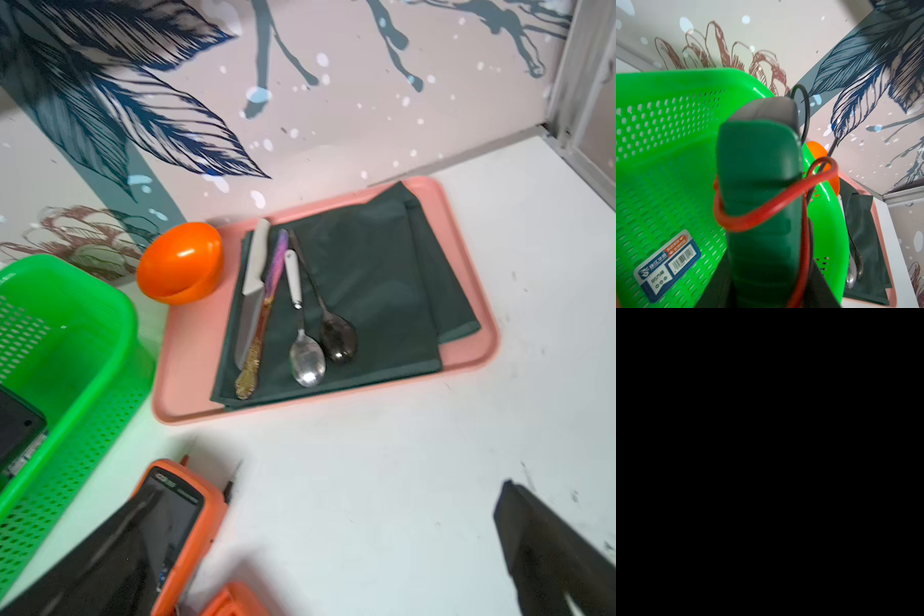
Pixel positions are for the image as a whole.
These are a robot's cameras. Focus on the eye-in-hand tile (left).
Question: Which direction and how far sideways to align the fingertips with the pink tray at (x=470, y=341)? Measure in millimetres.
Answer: 141 to the right

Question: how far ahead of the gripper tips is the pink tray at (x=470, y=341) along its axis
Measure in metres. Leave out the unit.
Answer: 0.24

